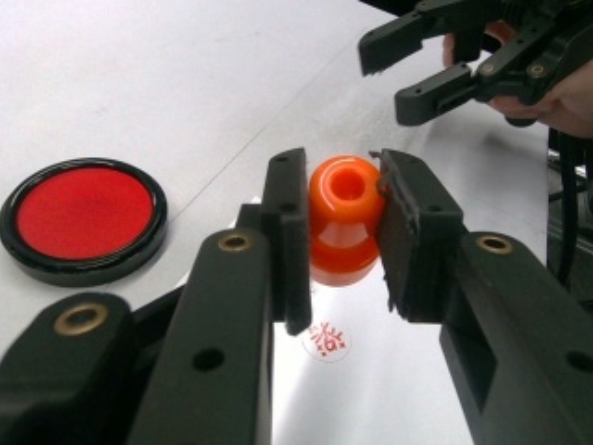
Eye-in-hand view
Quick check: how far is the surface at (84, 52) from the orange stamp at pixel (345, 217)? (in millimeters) 272 millimeters.
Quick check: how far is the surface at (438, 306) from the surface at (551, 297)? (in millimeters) 28 millimeters.
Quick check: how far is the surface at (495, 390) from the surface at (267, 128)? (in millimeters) 235 millimeters.
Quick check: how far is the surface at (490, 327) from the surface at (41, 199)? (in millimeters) 194 millimeters.
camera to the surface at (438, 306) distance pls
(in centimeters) 8.6 centimeters.
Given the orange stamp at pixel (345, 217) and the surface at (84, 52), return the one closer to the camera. The orange stamp at pixel (345, 217).
